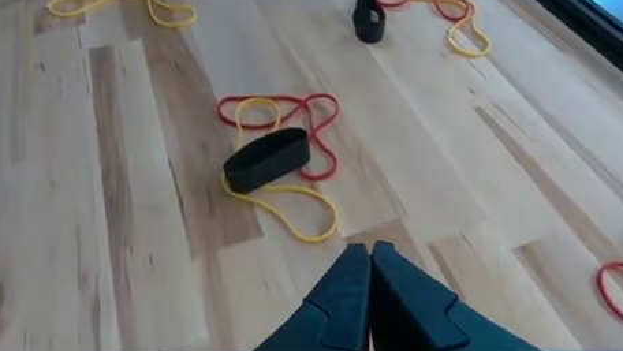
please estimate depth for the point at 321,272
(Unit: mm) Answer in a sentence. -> From where the picture was taken, the point at 321,272 is about 252 millimetres away.
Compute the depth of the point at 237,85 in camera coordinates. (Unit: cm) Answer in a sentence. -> Relative to the camera, the point at 237,85 sits at a depth of 35.3 centimetres.
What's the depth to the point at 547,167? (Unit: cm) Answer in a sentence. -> Looking through the camera, the point at 547,167 is about 29.5 centimetres away.
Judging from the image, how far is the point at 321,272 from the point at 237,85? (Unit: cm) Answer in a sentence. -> The segment joining the point at 321,272 and the point at 237,85 has a length of 17.4 centimetres.
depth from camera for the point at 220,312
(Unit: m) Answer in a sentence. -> In this image, the depth of the point at 220,312 is roughly 0.240 metres.
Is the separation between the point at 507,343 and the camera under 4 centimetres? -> Nope.
